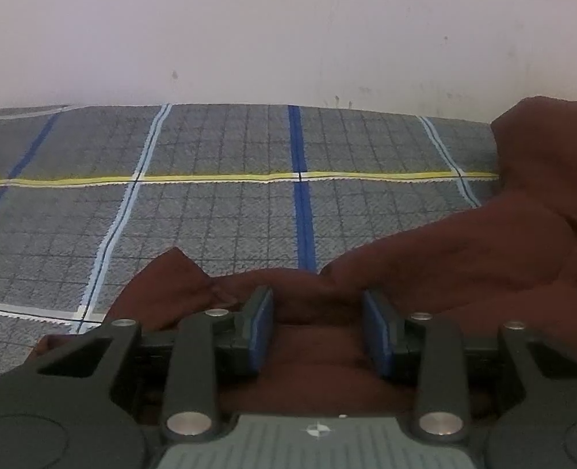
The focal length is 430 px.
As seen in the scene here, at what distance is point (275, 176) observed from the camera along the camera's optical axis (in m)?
0.255

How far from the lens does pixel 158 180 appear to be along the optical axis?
25.0cm

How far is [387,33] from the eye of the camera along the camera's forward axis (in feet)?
0.898

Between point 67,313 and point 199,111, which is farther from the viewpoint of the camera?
point 199,111

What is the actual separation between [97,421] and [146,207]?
18.3 cm

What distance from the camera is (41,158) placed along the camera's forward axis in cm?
26.7

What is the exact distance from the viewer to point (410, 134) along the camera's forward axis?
11.65 inches

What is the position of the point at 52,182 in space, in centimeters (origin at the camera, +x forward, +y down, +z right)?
(24.8, -3.1, -15.4)

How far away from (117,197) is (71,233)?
3.7 cm

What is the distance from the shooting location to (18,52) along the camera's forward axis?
0.275 meters

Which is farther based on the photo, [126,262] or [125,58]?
[125,58]

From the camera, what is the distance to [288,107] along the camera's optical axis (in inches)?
12.36

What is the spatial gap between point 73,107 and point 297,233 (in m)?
0.232

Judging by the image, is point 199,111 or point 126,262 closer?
point 126,262

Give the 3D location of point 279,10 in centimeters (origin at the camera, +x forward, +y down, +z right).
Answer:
(26.6, -15.3, -0.8)

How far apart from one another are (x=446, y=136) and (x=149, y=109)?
22.7cm

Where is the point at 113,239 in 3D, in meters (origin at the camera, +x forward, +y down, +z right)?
(0.211, 0.004, -0.091)

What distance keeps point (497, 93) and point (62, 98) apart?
354 millimetres

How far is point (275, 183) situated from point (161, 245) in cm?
7.8

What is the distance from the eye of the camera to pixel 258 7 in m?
0.265

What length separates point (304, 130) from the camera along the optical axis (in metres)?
0.294
